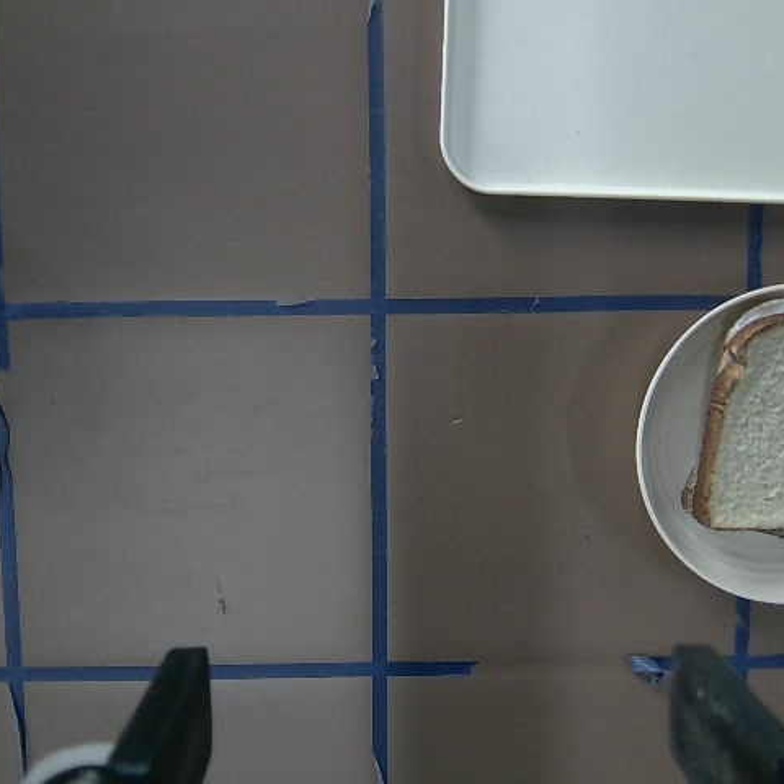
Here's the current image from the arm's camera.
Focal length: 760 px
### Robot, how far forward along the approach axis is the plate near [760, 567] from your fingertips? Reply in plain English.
The remaining forward travel before the fingers are even with the plate near [760, 567] is 12.6 inches.

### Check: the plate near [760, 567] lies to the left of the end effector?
No

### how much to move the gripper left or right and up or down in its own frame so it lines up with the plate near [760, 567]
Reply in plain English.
In the tool frame, pointing the fingers straight at the plate near [760, 567] calls for a shift of 9.1 inches right and 3.5 inches down.

